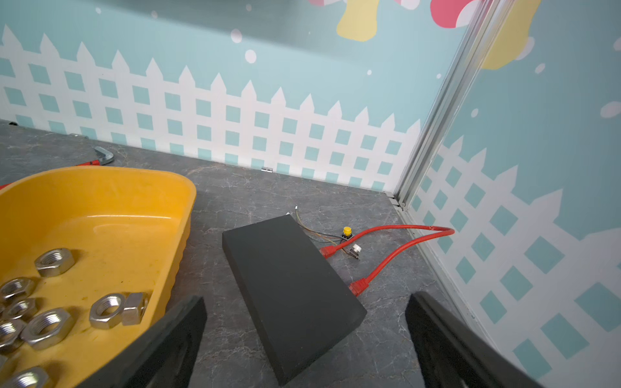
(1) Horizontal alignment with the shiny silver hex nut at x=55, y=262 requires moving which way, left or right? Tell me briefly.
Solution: The shiny silver hex nut at x=55, y=262? left.
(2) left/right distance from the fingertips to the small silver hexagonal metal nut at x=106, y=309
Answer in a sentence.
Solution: That's 0.180 m left.
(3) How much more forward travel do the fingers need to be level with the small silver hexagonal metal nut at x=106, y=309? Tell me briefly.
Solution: Close to 0.066 m.
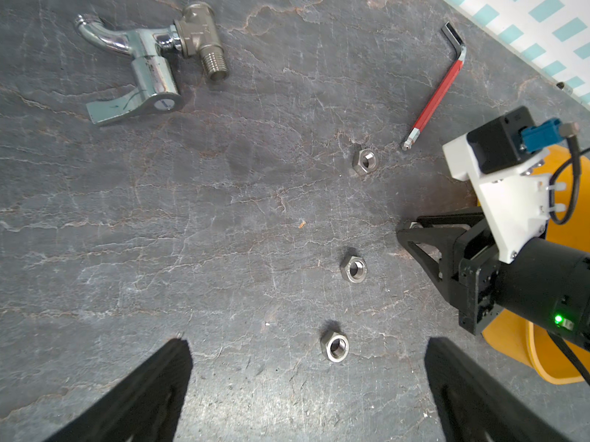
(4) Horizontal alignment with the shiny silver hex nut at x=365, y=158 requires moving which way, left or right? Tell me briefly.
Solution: The shiny silver hex nut at x=365, y=158? right.
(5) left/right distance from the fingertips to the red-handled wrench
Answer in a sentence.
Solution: That's 0.192 m right.
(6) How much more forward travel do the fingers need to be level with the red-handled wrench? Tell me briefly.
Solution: Close to 0.335 m.
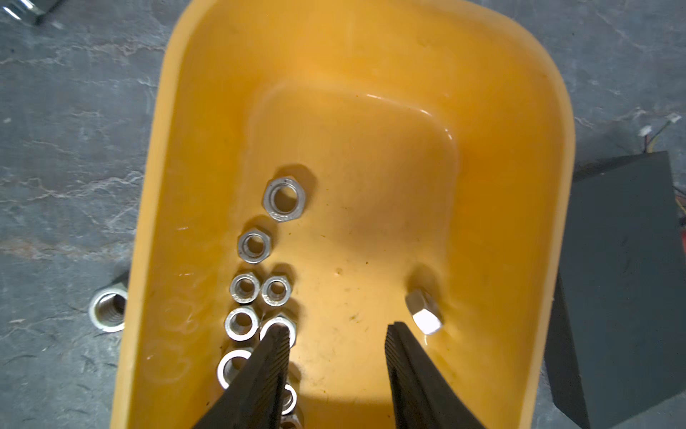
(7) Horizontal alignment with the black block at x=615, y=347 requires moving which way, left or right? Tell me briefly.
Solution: The black block at x=615, y=347? right.
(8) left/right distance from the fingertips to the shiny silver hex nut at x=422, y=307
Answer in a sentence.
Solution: That's 0.051 m right.
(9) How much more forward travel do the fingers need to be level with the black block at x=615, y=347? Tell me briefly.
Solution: Close to 0.046 m.
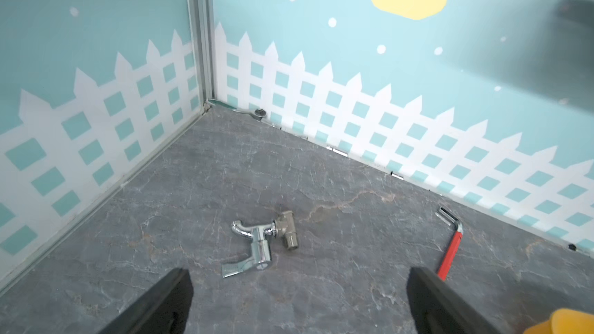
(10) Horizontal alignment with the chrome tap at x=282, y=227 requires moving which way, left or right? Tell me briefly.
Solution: The chrome tap? left.
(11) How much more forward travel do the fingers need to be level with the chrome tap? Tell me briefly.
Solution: Close to 0.201 m.
